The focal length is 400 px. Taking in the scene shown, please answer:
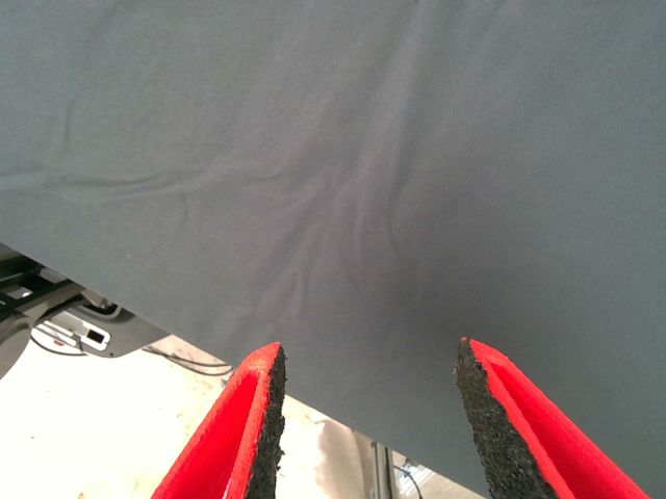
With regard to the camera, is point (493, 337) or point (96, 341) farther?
point (96, 341)

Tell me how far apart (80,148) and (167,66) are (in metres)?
0.072

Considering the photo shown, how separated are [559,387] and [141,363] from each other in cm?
135.7

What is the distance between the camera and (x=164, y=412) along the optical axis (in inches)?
55.30

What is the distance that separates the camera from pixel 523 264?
25.1 centimetres

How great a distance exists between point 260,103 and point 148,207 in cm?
9.3

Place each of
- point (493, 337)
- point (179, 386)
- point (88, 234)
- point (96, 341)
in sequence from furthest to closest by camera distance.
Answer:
point (179, 386)
point (96, 341)
point (493, 337)
point (88, 234)

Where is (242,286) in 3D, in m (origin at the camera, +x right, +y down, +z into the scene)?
(-0.060, 0.019, 0.261)

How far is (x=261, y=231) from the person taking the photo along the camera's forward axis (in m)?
0.247

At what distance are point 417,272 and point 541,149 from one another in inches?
3.94

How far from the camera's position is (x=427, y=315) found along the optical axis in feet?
0.870

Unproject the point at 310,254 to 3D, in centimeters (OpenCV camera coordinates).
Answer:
(-1.5, -0.2, 25.1)

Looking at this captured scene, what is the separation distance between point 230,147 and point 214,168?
0.016 meters

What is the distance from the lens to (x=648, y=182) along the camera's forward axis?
0.230 m

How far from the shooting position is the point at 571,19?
0.658 ft

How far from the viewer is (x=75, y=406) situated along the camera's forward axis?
4.620 feet

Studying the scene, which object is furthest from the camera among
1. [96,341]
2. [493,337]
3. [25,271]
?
[96,341]

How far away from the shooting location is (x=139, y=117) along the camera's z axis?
0.732 ft

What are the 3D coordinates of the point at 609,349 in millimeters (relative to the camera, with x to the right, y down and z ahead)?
(188, 64, 272)

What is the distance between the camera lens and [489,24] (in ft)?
0.664

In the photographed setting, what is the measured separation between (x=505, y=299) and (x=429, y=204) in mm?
84

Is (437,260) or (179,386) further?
(179,386)

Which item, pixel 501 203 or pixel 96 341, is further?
pixel 96 341
